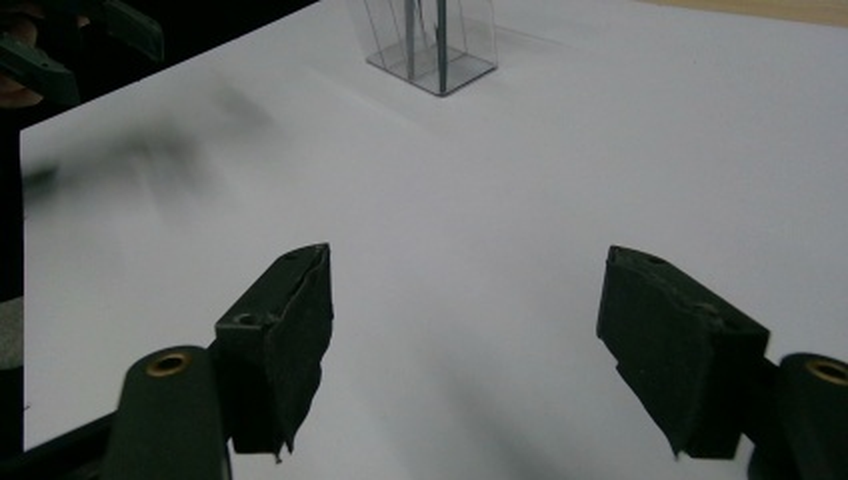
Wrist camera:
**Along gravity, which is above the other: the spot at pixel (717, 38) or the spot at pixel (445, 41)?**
spot at pixel (445, 41)

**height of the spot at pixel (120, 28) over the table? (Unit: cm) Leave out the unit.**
9.6

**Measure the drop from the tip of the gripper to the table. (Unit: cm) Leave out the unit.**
7.5

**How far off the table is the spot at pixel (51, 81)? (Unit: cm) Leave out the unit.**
9.5

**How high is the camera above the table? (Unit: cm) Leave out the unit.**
16.0

